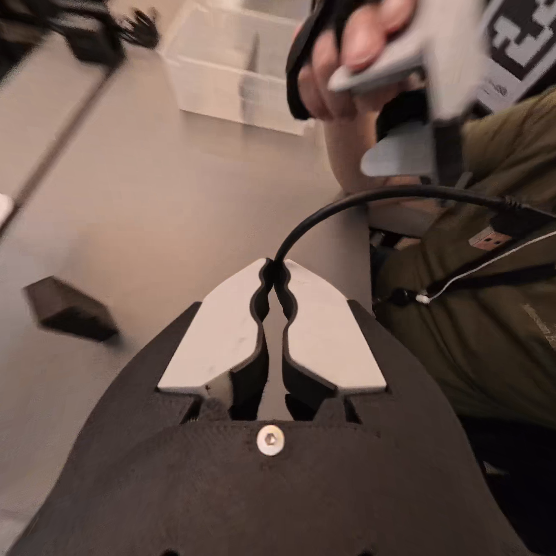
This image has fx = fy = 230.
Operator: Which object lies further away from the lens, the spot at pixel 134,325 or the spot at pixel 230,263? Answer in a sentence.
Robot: Of the two, the spot at pixel 134,325 and the spot at pixel 230,263, the farther is the spot at pixel 230,263.
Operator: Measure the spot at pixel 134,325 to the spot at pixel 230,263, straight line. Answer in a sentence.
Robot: Measured in 3D, the distance from the spot at pixel 134,325 to the spot at pixel 230,263 is 16.2 cm.
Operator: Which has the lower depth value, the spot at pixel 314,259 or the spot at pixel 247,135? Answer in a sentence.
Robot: The spot at pixel 314,259 and the spot at pixel 247,135 differ in depth, and the closer of them is the spot at pixel 314,259.
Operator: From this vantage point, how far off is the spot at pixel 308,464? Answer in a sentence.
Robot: The spot at pixel 308,464 lies at roughly 4.6 cm from the camera.
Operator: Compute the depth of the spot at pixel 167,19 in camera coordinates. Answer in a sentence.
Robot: The estimated depth of the spot at pixel 167,19 from the camera is 63.6 cm.
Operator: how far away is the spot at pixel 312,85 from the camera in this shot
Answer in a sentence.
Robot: The distance between the lens and the spot at pixel 312,85 is 16.9 cm.
